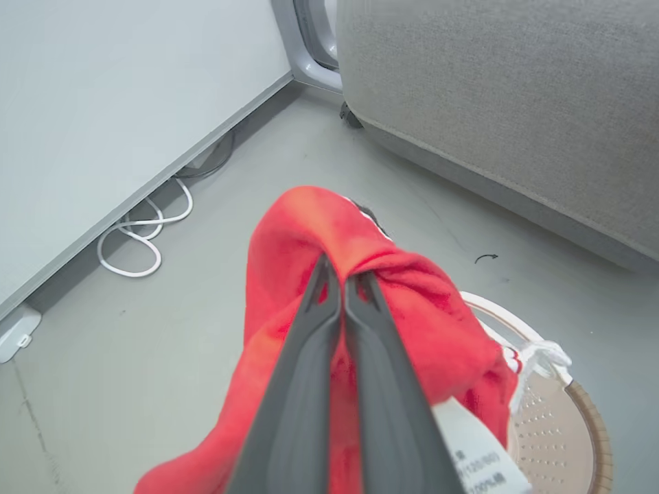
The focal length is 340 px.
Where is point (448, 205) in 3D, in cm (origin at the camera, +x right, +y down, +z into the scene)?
(19.9, -6.9, 54.3)

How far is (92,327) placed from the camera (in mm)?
571

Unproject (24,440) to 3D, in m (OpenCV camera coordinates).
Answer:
(-0.441, 0.280, 0.493)

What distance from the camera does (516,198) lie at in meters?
0.41

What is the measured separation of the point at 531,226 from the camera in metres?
0.49

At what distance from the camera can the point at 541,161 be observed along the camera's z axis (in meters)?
0.34

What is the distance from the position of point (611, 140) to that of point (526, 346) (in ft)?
0.64

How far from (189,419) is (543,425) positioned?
42.1 centimetres

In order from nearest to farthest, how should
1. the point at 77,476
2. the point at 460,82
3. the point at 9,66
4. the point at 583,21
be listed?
1. the point at 583,21
2. the point at 460,82
3. the point at 9,66
4. the point at 77,476

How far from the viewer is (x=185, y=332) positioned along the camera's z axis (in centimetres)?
52.9

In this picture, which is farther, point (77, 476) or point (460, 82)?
point (77, 476)

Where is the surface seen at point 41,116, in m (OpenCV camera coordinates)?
(-0.384, -0.174, 0.450)

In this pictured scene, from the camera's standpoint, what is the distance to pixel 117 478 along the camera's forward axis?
441mm

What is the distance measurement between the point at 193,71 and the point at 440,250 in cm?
50.3

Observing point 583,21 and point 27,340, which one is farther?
point 27,340

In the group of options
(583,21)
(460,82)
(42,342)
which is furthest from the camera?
(42,342)

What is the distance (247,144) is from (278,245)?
2.203 ft

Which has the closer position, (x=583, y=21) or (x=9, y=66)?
(x=583, y=21)

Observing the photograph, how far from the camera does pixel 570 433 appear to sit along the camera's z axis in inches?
9.91

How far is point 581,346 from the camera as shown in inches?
15.61

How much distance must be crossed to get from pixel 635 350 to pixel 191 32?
77.4cm

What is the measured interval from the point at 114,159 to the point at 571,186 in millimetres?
639

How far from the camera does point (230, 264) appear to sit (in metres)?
0.58
